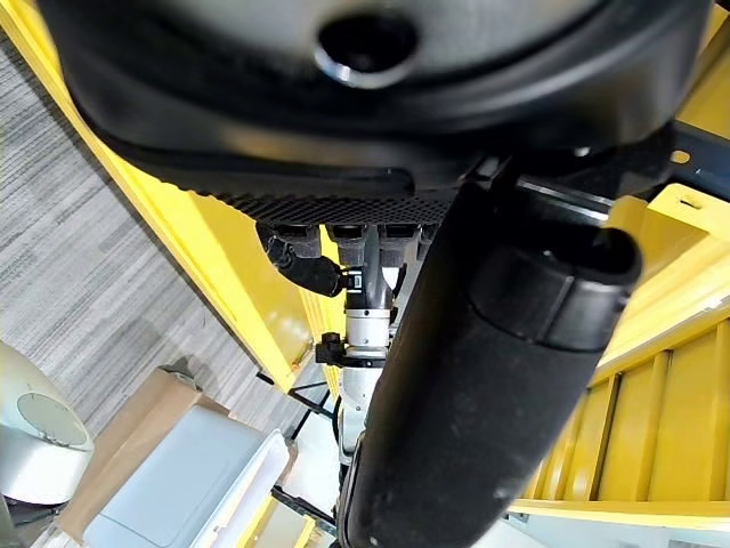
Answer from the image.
In the actual world, the surface at (181,421) is how far from the surface at (412,444)?
1.230 m

Is the surface at (76,344) or the surface at (412,444) the nearer one?
The surface at (412,444)

Measure the straight-line distance from the surface at (387,259) to the surface at (76,344).
1.142 m

What's the spatial distance between the surface at (147,312) and the surface at (275,176)?
1.293 m

How much distance separates the camera from the surface at (363,531)?
0.082 m

Guess how far the surface at (387,259) is from the lens.
0.160 m

Depth estimate for the surface at (147,312), please.
1.116 m

Work out which of the surface at (275,176) and the surface at (181,421) is closer to the camera.
The surface at (275,176)

